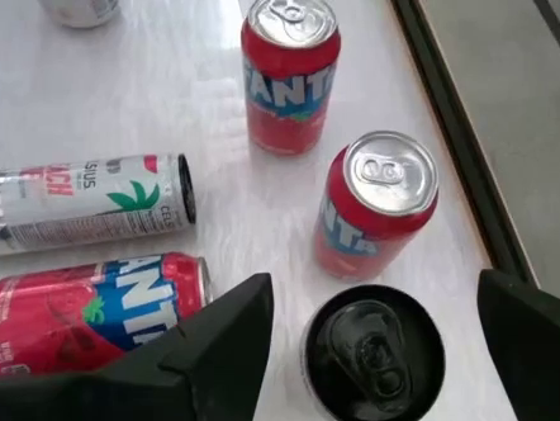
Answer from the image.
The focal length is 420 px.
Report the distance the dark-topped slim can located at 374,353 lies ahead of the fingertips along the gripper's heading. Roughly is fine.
About 4 cm along the axis.
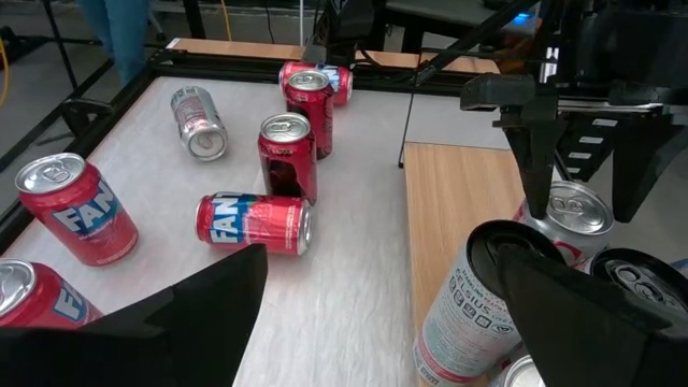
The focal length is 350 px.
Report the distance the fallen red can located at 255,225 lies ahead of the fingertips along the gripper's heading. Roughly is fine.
About 24 cm along the axis.
